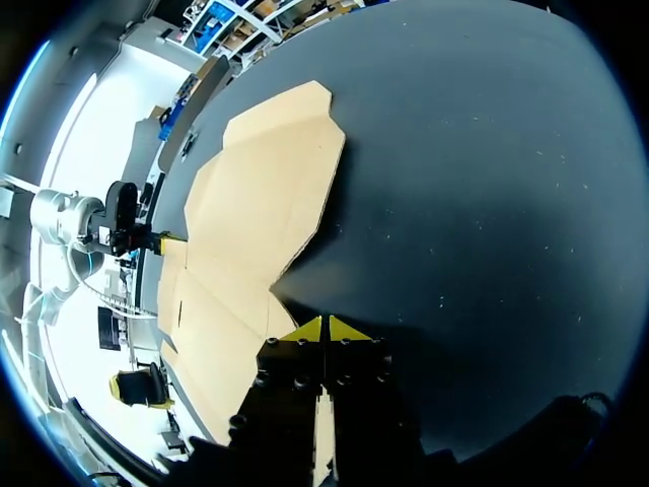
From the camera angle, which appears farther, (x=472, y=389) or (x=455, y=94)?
(x=455, y=94)

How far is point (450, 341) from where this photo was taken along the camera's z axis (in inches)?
2.91

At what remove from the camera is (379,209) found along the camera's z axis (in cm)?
10.8

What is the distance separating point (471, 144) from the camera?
83 mm

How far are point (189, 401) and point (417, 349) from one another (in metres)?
0.345

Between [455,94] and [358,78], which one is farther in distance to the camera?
[358,78]

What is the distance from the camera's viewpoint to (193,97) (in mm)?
1270

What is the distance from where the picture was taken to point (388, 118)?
0.115 metres

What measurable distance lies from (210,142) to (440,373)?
44.3cm

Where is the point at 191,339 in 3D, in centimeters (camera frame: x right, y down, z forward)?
(-17.0, 12.0, 20.9)

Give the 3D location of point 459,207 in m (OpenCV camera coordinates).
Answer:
(0.061, -0.017, 0.084)

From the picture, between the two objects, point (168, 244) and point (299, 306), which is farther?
point (168, 244)

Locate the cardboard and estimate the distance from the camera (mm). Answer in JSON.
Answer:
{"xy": [254, 213], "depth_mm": 166}

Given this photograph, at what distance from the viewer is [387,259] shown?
0.327ft

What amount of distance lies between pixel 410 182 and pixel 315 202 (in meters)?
0.053

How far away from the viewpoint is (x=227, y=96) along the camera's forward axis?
1.224ft

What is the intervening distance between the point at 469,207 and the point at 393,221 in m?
0.038

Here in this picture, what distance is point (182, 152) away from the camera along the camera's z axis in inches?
17.23
